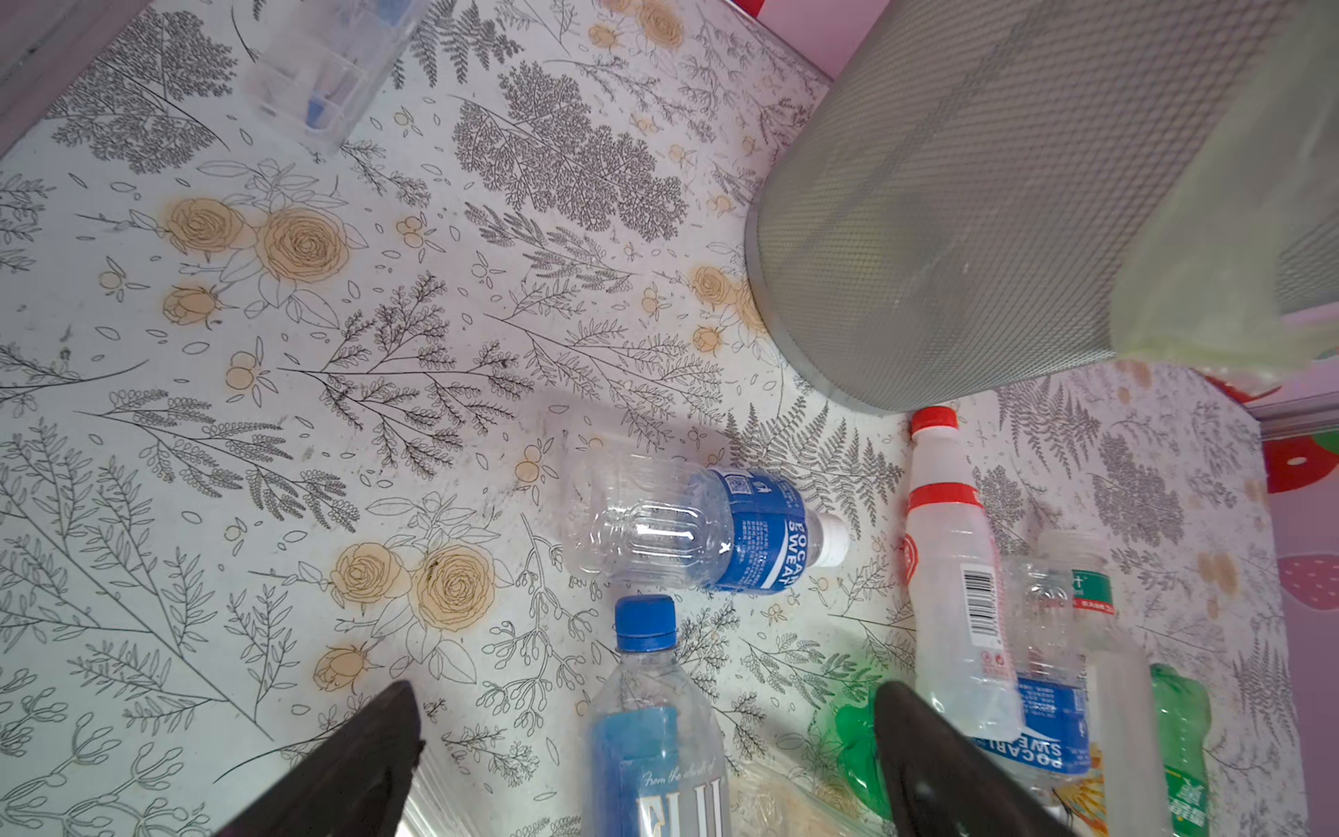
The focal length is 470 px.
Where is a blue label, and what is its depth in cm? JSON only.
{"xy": [769, 559], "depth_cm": 23.8}
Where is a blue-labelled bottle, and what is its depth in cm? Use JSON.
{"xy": [657, 792], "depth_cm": 19.3}
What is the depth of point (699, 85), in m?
0.367
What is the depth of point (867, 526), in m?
0.342
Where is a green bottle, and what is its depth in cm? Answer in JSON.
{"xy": [1178, 692], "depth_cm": 35.1}
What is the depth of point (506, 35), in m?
0.312
